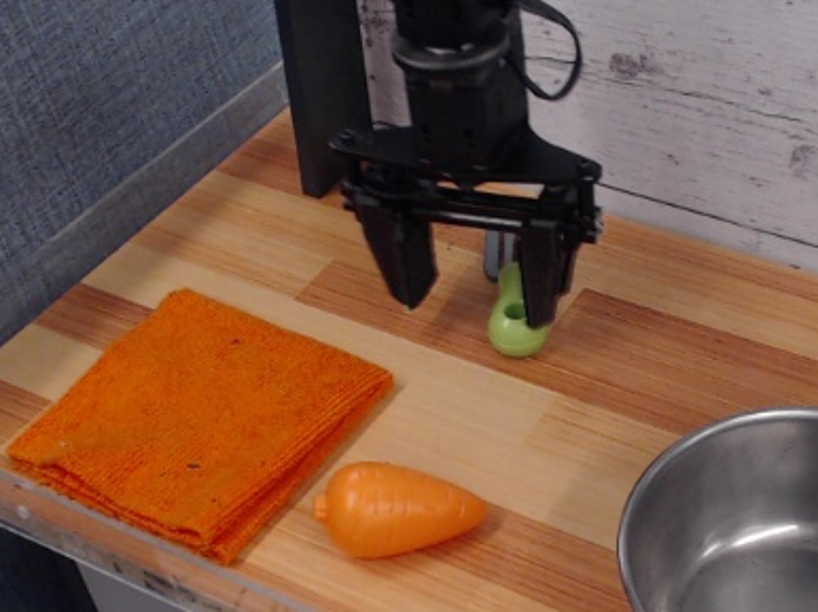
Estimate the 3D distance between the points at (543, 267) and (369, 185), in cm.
7.3
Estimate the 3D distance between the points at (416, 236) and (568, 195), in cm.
7.1
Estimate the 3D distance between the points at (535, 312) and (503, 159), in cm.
5.9
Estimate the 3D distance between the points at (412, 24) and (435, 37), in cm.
0.9
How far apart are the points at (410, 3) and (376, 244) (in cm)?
10.0
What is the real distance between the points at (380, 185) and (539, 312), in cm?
7.6
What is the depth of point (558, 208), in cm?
46.1
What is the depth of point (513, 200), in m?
0.47
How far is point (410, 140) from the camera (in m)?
0.47
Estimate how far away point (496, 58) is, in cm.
42.9
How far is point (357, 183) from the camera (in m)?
0.49
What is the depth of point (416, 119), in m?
0.45
